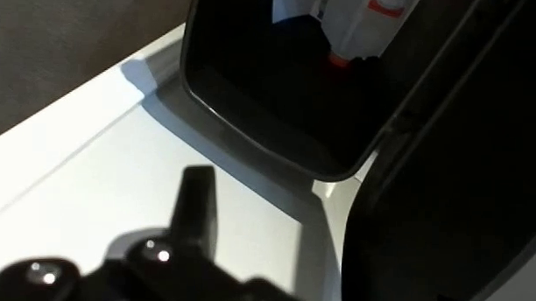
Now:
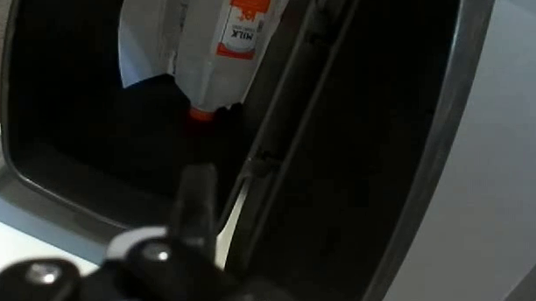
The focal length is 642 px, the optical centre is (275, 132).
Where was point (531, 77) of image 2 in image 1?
out of view
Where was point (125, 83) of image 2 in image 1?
[274, 19]
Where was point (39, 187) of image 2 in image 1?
[204, 104]
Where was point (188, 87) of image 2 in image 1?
[333, 33]
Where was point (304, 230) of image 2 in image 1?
[439, 190]
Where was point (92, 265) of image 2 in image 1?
[232, 179]
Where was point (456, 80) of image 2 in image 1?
out of view
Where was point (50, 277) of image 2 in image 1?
on the gripper
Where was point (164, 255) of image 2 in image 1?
on the gripper
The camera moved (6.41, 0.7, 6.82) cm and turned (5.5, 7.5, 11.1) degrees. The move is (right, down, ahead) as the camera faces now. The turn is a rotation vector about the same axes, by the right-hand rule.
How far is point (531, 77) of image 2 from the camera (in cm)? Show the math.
Match in image 1: out of view, so can't triangulate
Estimated depth ~ 58.0 cm
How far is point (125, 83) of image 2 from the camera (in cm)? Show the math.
Match in image 1: (274, 19)
Lens distortion: small
Without the rotation = (274, 19) rotated by (-5.5, -7.5, -11.1) degrees = (175, 91)
Shift in x = 175 - 125 = 50 px
Pixels from centre = 175 - 275 = -100 px
Depth = (focal length * move right - pixels from centre * move ahead) / shift = (642 * 6.41 - (-100) * 6.82) / 50 = (4115.22 - (-682)) / 50 = 4797.22 / 50 = 95.9 cm
